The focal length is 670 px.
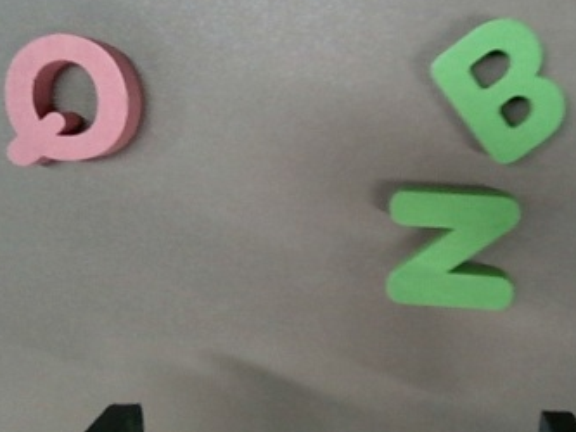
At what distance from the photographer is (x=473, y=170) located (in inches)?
6.47

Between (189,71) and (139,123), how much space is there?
19mm

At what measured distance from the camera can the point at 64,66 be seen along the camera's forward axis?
0.180 metres

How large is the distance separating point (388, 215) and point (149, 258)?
2.59 inches

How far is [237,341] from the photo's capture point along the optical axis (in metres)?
0.188

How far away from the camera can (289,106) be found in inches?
6.73

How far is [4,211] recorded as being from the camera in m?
0.194

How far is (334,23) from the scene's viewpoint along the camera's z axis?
164 mm

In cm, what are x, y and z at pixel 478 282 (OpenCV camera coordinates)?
(4.8, 1.7, 16.4)

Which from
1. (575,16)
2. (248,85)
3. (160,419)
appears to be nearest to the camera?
(575,16)

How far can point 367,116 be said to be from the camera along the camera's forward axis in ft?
0.549

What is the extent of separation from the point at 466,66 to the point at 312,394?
0.097 m

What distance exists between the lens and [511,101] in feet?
0.514

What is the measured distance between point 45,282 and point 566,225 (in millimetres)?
141

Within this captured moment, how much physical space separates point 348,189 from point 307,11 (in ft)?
0.150

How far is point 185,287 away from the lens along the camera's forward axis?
7.39 inches

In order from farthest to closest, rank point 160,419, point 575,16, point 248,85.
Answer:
point 160,419, point 248,85, point 575,16

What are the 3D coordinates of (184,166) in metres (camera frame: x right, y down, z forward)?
(-0.026, -0.013, 0.180)

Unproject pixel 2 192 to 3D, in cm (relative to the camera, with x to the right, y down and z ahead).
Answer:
(-7.6, -0.7, 19.3)

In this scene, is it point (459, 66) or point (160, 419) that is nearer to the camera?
point (459, 66)

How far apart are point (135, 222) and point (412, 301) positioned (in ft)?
0.251

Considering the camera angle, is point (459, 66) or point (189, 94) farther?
point (189, 94)

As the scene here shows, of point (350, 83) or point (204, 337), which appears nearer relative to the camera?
point (350, 83)
